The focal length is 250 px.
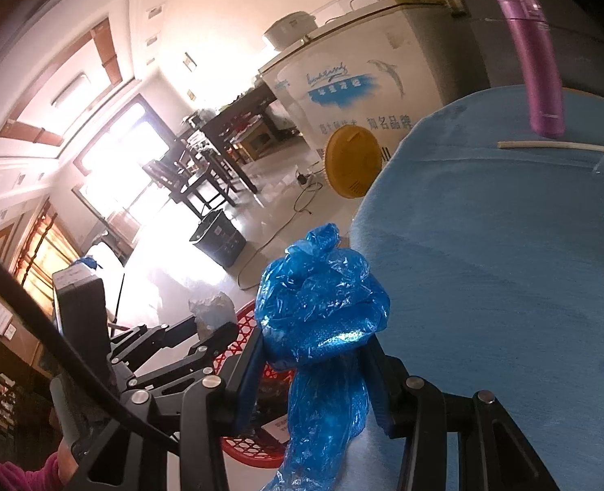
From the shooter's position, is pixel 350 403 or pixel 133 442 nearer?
pixel 133 442

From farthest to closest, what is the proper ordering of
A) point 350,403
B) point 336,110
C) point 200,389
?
point 336,110 > point 350,403 > point 200,389

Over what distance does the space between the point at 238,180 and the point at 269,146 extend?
0.723 meters

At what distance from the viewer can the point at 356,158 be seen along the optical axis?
101.3cm

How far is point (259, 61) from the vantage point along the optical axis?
207.9 cm

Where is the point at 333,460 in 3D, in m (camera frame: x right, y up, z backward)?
(0.014, -0.096, -0.081)

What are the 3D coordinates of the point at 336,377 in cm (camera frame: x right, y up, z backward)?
(1.5, -5.8, -9.8)

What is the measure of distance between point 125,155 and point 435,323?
5799 mm

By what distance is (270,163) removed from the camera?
8.677 feet

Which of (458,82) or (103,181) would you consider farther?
(103,181)

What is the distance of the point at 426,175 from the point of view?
10.56 inches

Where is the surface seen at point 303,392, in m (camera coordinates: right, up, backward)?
(0.000, -0.067, -0.102)

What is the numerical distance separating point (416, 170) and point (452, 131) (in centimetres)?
12.6

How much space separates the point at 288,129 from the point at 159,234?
8.417ft

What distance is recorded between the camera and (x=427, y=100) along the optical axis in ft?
2.538

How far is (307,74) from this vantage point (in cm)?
109.9

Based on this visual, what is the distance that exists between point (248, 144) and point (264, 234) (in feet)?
6.297

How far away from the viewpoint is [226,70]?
2.530 meters

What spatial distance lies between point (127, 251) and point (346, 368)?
5.172m

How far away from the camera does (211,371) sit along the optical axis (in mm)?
143

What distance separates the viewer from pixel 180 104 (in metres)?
4.388

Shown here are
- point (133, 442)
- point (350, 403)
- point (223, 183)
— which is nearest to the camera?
point (133, 442)

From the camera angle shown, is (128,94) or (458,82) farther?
(128,94)
